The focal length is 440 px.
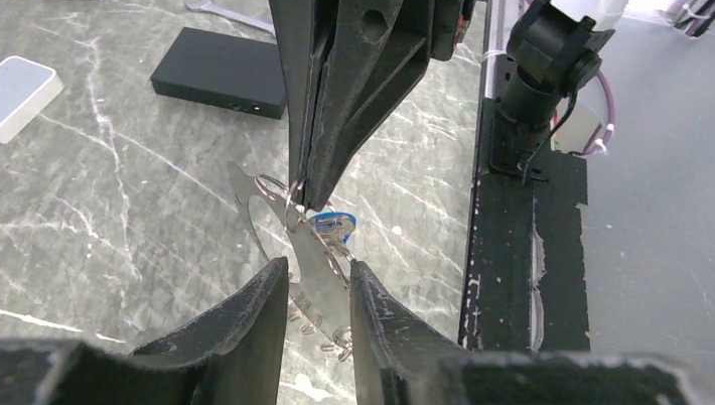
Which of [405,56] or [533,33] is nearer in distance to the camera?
[405,56]

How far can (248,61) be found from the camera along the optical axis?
0.528 m

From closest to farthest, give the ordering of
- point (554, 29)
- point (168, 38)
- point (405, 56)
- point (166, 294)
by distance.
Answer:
1. point (405, 56)
2. point (166, 294)
3. point (554, 29)
4. point (168, 38)

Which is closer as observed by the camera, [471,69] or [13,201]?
[13,201]

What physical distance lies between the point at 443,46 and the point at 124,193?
1.279ft

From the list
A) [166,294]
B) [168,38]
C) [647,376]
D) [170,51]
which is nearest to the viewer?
[647,376]

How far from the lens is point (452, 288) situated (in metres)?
0.425

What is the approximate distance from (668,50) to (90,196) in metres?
0.786

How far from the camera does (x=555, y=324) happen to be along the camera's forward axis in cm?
41.1

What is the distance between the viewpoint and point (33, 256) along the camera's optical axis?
40.0cm

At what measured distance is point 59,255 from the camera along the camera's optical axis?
402 mm

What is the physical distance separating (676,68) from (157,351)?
768mm

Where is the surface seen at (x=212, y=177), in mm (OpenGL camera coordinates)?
(-157, 27, -465)

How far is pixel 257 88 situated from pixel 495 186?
29.5 cm

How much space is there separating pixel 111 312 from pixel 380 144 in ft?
1.073

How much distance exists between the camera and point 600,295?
433 mm

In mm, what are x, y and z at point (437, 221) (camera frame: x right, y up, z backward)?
(84, -20, -464)

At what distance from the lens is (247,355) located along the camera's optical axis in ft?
0.259

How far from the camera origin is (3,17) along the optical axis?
1.863 ft

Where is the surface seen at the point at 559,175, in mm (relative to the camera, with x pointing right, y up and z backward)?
(229, 30, -504)

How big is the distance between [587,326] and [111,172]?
0.506 metres

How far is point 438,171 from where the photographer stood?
498 millimetres

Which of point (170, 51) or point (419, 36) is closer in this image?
point (419, 36)
